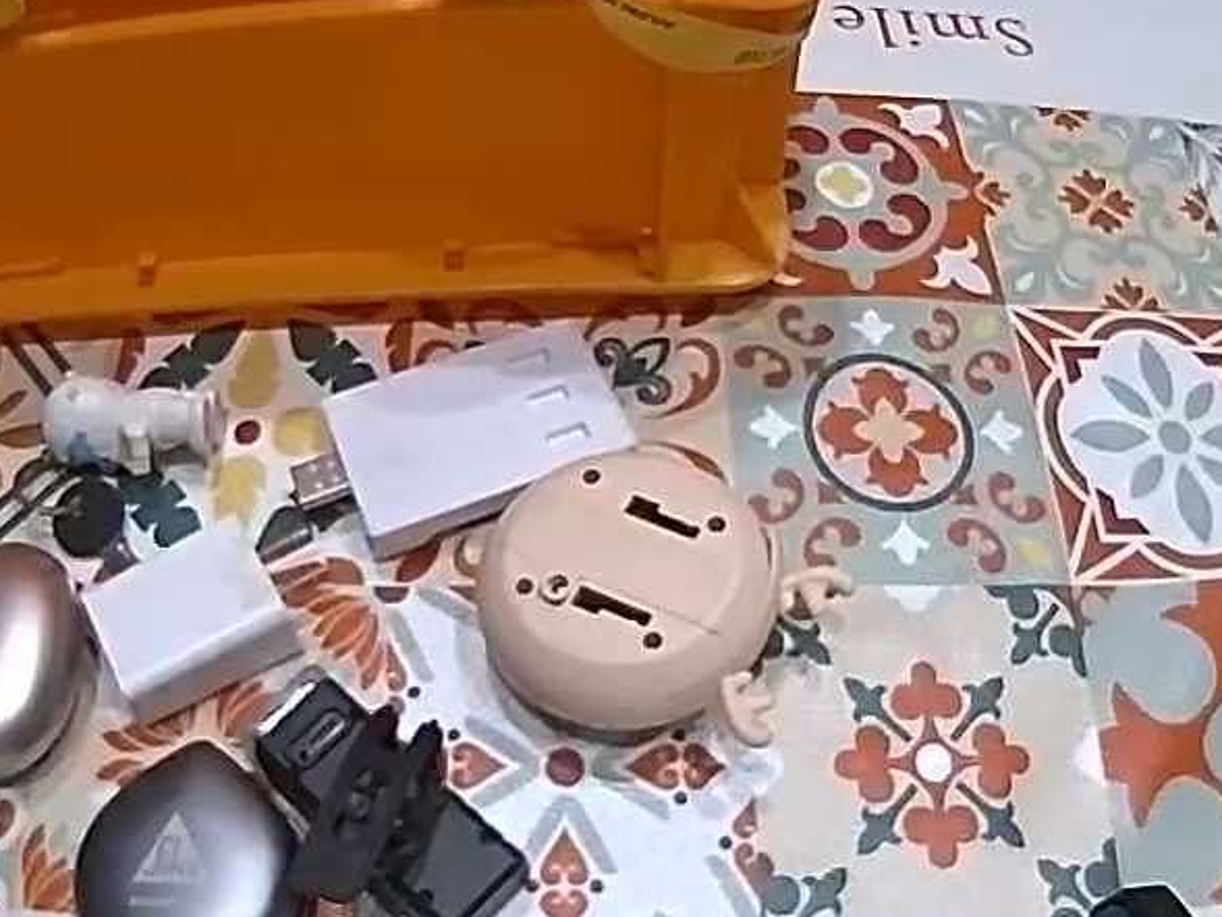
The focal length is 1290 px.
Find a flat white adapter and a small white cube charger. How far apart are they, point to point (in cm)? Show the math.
Flat white adapter: at (488, 440), depth ≈ 34.0 cm
Small white cube charger: at (187, 635), depth ≈ 30.6 cm
Difference across the image ≈ 8.8 cm
Depth difference = 34.0 − 30.6 = 3.4 cm
Total distance = √(difference across the image² + depth difference²) = √(8.8² + 3.4²) = 9.4 cm
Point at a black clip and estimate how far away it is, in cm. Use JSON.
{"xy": [395, 801], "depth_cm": 27.0}
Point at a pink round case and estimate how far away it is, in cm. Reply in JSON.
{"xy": [625, 606], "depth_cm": 29.2}
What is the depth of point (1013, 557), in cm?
33.6
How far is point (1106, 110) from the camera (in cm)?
43.2
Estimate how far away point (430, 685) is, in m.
0.322
